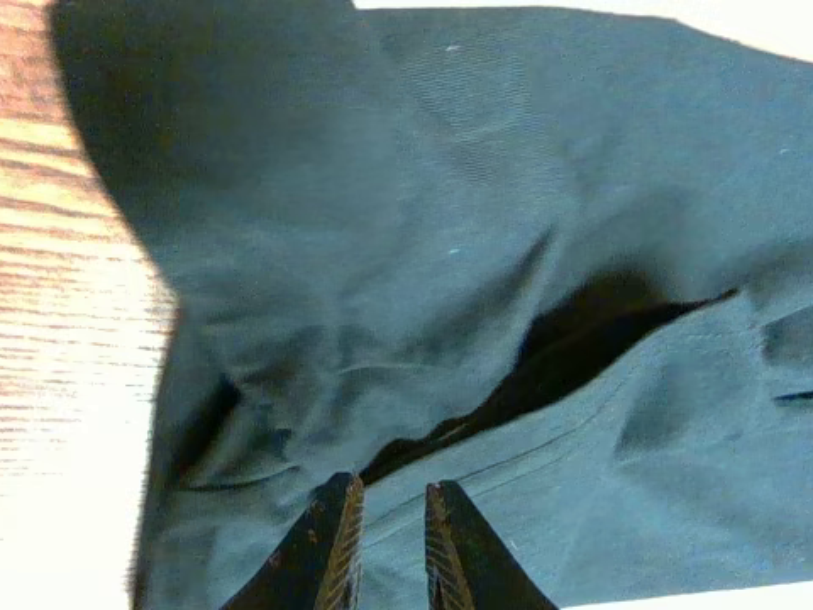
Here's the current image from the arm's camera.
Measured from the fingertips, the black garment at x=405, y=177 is 10 cm away.
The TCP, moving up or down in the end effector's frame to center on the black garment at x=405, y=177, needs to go 4 cm up.
